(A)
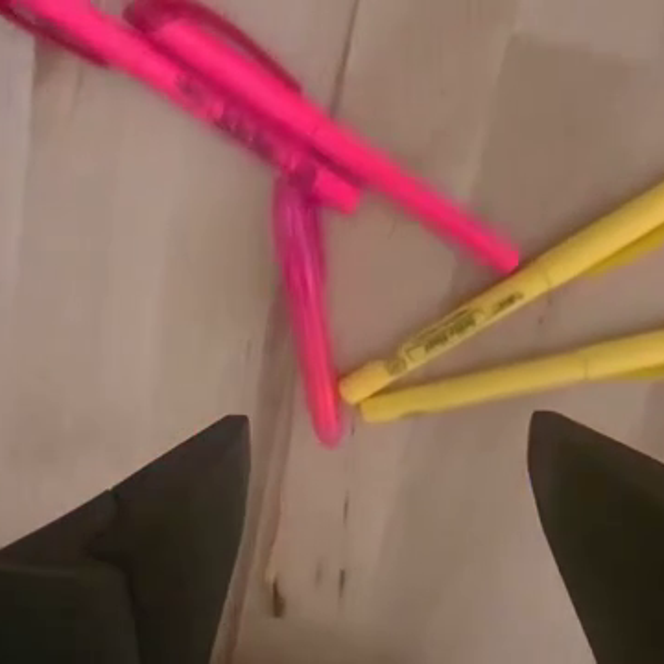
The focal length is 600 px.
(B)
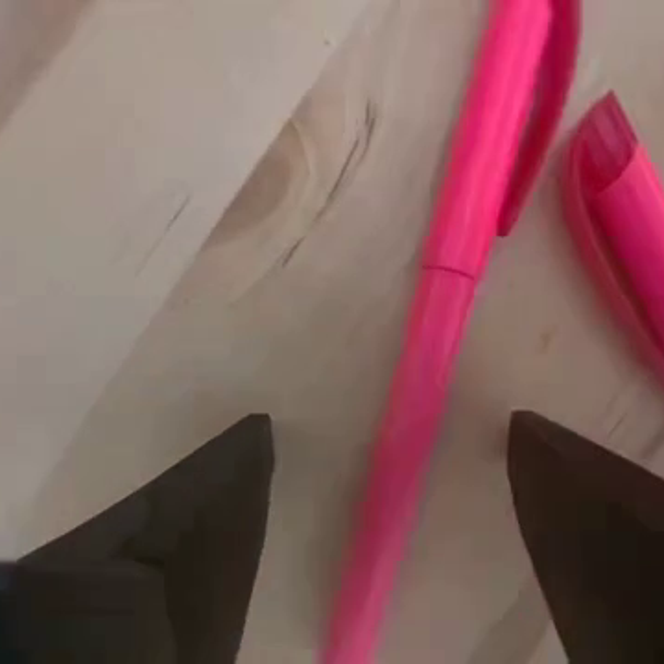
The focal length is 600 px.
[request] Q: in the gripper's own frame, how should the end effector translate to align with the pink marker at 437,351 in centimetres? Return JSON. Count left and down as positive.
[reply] {"left_cm": -0.8, "down_cm": -1.6}
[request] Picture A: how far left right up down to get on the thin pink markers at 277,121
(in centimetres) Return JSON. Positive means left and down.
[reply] {"left_cm": 2.8, "down_cm": -5.3}
